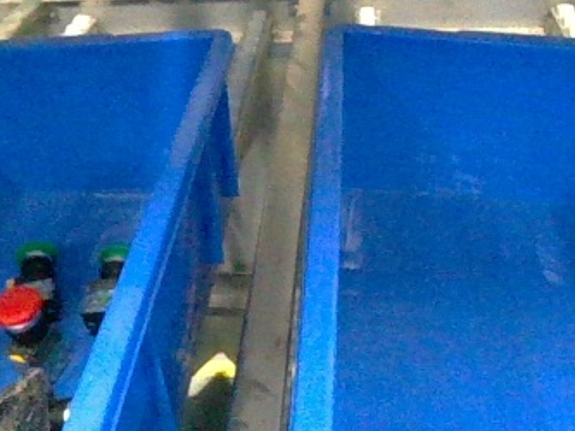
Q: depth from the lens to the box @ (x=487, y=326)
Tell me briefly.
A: Looks like 57.7 centimeters.
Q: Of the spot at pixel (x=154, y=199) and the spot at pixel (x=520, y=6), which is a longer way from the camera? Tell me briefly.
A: the spot at pixel (x=520, y=6)
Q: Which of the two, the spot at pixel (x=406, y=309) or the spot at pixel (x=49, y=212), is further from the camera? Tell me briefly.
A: That's the spot at pixel (x=49, y=212).
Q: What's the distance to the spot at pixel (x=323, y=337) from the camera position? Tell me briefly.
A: About 33.0 centimeters from the camera.
